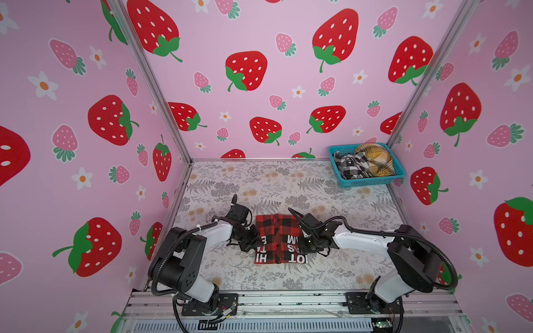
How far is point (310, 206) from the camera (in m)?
1.033
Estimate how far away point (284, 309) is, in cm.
74.5
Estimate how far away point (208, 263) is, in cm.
85.4
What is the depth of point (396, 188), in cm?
114.4
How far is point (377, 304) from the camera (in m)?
0.652
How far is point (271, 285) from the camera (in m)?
0.799
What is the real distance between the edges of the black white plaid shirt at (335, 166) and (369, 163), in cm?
20.1
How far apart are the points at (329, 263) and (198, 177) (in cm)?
81.1
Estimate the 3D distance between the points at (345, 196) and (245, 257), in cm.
58.9
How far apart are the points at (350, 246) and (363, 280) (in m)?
0.332
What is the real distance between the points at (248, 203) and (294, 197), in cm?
24.3
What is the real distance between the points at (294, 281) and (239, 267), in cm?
23.1
